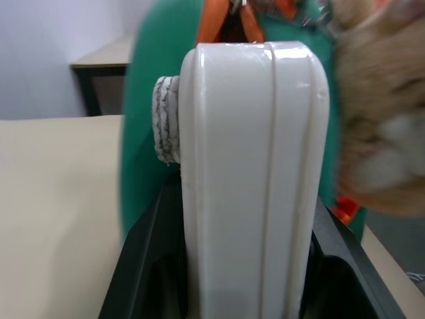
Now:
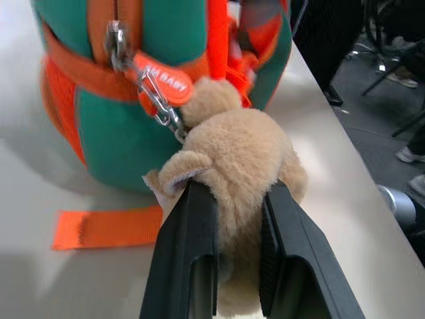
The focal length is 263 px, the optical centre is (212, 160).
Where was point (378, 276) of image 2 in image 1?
out of view
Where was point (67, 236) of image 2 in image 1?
out of view
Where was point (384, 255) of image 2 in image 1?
out of view
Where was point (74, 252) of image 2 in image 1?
out of view
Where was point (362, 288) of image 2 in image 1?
out of view
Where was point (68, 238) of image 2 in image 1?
out of view
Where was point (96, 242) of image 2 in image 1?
out of view
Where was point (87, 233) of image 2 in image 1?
out of view
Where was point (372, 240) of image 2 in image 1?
out of view
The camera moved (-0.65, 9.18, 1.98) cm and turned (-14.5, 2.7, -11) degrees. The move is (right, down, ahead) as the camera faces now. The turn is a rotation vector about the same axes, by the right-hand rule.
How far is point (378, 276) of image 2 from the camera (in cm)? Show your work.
In image 1: out of view, so can't triangulate
Depth ≈ 18.9 cm
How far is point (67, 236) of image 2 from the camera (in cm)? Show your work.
In image 1: out of view, so can't triangulate
Depth ≈ 16.0 cm
